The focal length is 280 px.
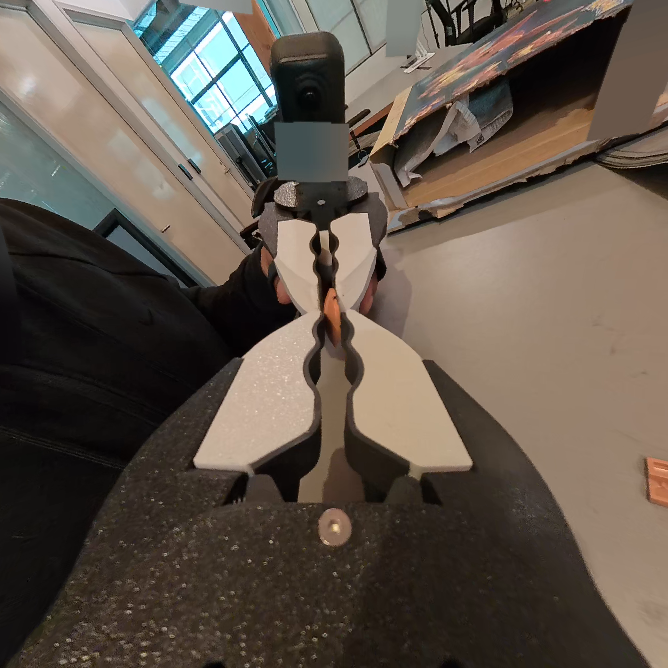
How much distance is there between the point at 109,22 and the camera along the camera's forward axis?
2.70 meters

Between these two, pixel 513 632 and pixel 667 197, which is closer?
pixel 513 632

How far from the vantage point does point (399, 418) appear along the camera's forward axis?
0.07m

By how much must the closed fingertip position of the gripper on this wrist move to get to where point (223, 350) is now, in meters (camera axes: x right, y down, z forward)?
(-0.123, 0.029, 0.170)

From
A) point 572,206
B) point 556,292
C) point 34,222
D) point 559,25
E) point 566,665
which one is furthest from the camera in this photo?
point 559,25

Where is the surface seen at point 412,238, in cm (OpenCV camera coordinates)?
(9.0, -10.9, 32.0)

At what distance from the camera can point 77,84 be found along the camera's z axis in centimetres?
215.7

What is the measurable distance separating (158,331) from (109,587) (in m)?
0.26

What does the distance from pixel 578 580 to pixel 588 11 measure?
0.45 meters

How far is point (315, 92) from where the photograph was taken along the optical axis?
0.17 m

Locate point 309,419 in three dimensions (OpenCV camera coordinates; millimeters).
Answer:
(-7, 23, 74)

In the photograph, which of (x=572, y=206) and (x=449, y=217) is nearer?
(x=572, y=206)

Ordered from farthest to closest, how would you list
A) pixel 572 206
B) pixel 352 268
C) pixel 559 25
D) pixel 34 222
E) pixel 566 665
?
pixel 559 25 > pixel 34 222 > pixel 572 206 > pixel 352 268 > pixel 566 665

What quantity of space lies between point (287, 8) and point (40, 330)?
22.785ft

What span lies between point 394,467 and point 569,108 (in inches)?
17.73

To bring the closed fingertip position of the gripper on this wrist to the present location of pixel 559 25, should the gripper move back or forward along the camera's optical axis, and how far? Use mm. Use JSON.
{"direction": "forward", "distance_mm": 136}

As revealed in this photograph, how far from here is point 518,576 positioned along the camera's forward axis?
1.74 inches

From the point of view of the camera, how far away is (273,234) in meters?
0.19

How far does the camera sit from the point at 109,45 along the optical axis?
2.66 meters

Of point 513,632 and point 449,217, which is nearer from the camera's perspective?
point 513,632

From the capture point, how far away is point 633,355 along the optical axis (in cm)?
14.1

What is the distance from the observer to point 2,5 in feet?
6.06

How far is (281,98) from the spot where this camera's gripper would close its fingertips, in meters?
0.15

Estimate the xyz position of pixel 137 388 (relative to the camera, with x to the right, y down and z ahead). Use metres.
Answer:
(-0.154, 0.043, 0.220)

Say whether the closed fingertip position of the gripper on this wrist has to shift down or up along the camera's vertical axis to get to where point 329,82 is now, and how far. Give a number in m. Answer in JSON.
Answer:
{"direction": "up", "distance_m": 0.144}

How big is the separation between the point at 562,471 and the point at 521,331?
0.09 meters

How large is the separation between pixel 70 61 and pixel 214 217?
4.670 feet
